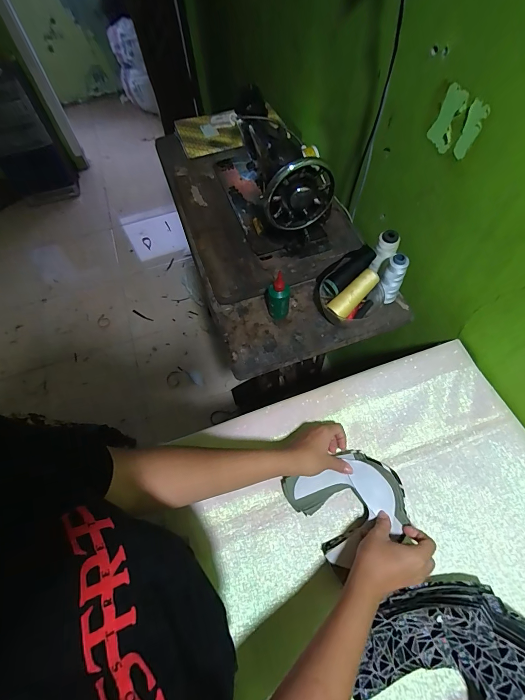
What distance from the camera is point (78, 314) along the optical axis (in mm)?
1604

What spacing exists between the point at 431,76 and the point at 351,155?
0.325 m

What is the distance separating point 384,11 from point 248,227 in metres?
0.428

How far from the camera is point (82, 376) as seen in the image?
1.450 metres

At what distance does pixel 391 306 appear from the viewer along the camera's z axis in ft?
2.286

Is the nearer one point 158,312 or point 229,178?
point 229,178

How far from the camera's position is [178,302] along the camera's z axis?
1.648m

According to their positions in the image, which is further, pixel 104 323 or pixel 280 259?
pixel 104 323

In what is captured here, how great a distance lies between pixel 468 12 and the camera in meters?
0.438

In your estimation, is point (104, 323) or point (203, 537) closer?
point (203, 537)

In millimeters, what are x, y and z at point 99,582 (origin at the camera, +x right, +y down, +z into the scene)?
(-93, 133, 191)

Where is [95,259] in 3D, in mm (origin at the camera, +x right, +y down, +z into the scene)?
(-948, -510, 1890)

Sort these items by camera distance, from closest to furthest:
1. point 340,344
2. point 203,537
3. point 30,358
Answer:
point 203,537 < point 340,344 < point 30,358

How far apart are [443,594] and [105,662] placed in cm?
42.0

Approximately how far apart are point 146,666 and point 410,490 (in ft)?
1.462

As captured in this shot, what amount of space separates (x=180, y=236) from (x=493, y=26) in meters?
1.677

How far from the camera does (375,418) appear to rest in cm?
57.3

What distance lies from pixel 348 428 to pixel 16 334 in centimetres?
162.8

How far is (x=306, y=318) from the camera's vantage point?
68.8 cm

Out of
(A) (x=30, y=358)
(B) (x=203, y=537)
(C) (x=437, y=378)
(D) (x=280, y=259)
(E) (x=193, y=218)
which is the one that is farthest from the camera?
(A) (x=30, y=358)

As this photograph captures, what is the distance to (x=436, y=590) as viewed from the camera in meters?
0.430

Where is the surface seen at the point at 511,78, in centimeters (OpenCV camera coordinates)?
(31.1, -34.0, 41.7)

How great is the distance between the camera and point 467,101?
47.0cm
